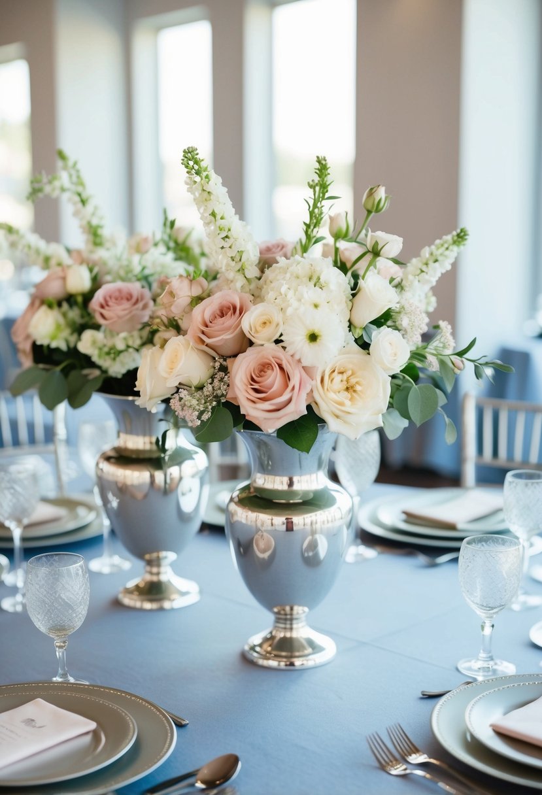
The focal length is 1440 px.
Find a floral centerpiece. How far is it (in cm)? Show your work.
Location: (304, 325)
Opposite edges: (152, 322), (508, 367)
Apparent size = √((508 − 152)² + (367 − 322)²) = 359 px
Physical size ≈ 38.4 cm
Depth = focal length × physical size ÷ apparent size = 1440 × 38.4 ÷ 359 = 154.0 cm
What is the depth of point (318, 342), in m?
1.499
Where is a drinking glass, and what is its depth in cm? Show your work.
Location: (88, 463)
Opposite edges: (93, 423), (109, 573)
Apparent size = √((109 − 93)² + (573 − 423)²) = 151 px
Physical size ≈ 21.0 cm
Depth = focal length × physical size ÷ apparent size = 1440 × 21.0 ÷ 151 = 200.3 cm
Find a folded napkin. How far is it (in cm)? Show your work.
Location: (457, 510)
Opposite edges: (408, 519), (501, 500)
Apparent size = √((501 − 408)² + (519 − 500)²) = 95 px
Physical size ≈ 13.2 cm
Depth = focal length × physical size ÷ apparent size = 1440 × 13.2 ÷ 95 = 200.1 cm
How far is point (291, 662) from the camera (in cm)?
159.3
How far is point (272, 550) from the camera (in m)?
1.594
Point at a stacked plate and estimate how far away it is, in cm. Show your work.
Location: (425, 533)
Opposite edges: (358, 514), (506, 525)
Apparent size = √((506 − 358)² + (525 − 514)²) = 148 px
Physical size ≈ 20.5 cm
Depth = focal length × physical size ÷ apparent size = 1440 × 20.5 ÷ 148 = 199.5 cm
